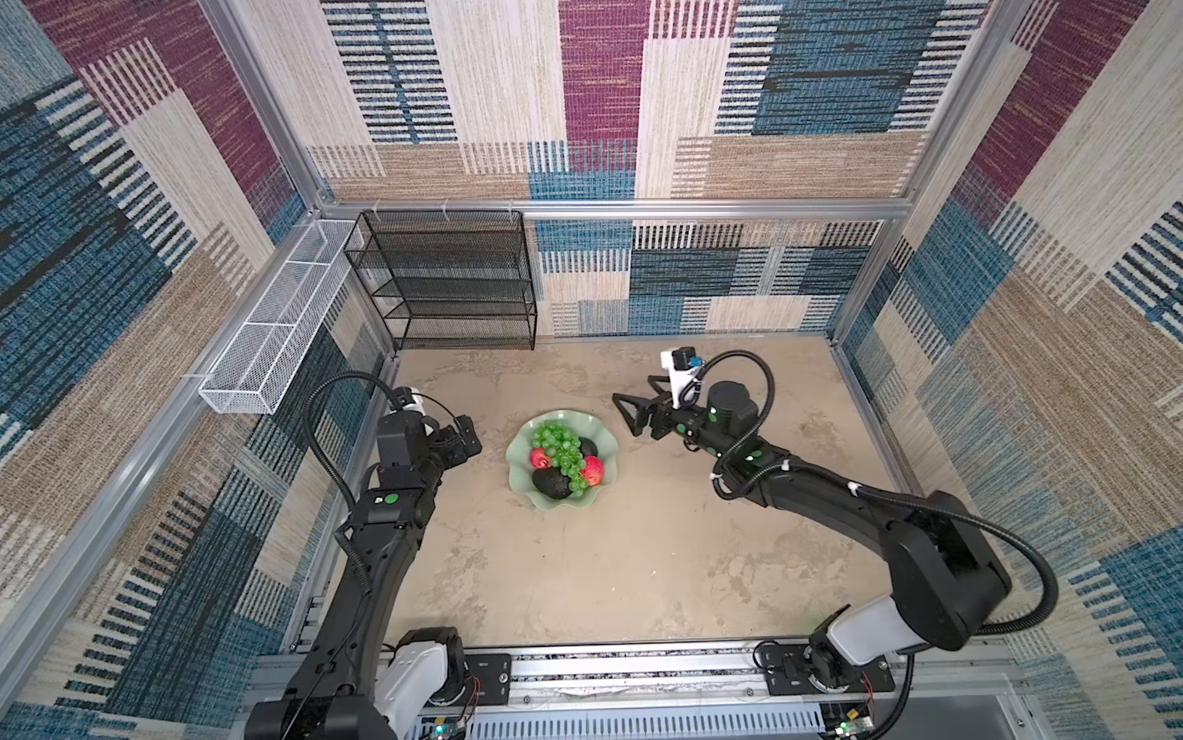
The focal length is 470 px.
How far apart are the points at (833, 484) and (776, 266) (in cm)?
71.0
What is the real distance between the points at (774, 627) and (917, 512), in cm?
42.2
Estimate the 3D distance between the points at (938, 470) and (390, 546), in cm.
98.8
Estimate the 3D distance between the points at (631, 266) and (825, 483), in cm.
71.4
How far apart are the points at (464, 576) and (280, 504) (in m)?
0.354
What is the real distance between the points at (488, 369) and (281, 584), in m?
0.597
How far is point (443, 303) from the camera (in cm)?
117.5
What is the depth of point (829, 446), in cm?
102.7
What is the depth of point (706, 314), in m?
1.232
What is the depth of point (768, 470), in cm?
61.8
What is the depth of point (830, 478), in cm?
56.3
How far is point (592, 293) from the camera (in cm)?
117.4
